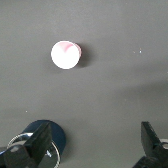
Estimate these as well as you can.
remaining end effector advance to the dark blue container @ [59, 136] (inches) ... 14.0
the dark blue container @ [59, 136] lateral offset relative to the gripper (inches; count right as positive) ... -6.0
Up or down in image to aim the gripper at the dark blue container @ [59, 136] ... down
